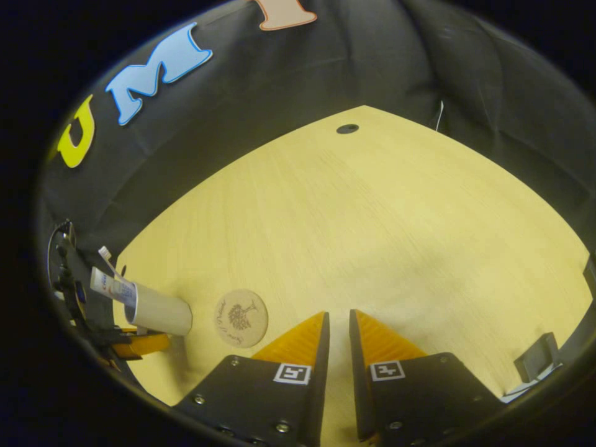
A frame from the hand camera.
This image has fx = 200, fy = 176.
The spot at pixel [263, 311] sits 21cm from the camera.
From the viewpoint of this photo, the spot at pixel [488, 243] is 14cm away.
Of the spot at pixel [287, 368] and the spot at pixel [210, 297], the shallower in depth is the spot at pixel [287, 368].
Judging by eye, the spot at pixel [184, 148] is 45cm from the camera.
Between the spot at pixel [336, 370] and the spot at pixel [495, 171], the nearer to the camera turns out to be the spot at pixel [336, 370].
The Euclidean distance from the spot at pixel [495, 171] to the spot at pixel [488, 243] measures 15cm.
